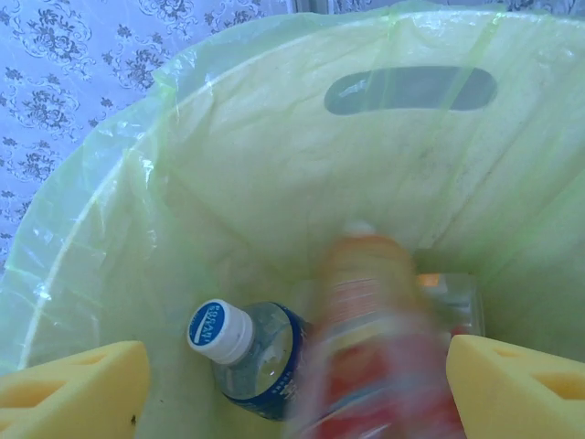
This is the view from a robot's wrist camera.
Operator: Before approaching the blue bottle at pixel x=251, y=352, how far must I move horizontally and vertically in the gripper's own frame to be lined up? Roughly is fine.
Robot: left 0.02m, down 0.08m
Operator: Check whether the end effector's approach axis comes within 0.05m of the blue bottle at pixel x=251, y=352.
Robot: no
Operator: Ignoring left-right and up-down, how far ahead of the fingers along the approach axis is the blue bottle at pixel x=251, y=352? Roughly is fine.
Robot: 0.08m
